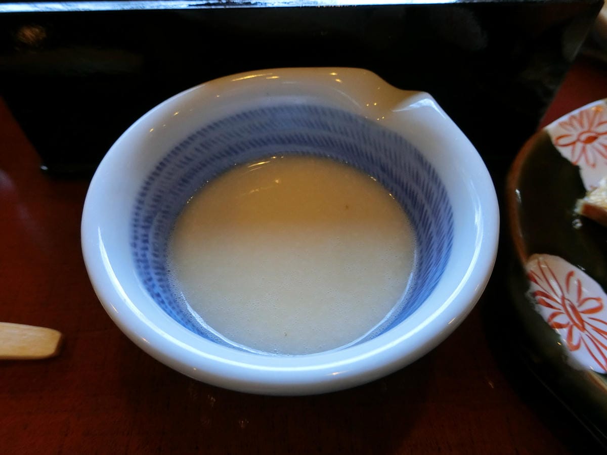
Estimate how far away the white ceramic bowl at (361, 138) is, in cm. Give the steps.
Edges: (80, 229), (499, 229)
Actual span ≈ 15.6 cm
Span in the image = 499 − 80 = 419 px
Focal length ≈ 440 px
Distance from the camera = focal length × actual span / span in the image = 440 × 15.6 / 419 = 16.4 cm
